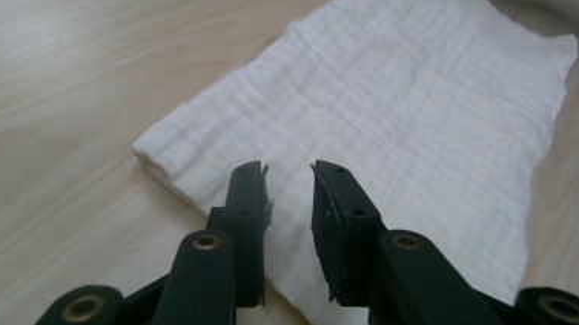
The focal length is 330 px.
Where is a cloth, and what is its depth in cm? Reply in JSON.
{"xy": [404, 88], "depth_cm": 18.6}
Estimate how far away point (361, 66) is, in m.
0.187
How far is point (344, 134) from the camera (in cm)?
15.8
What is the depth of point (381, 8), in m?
0.219
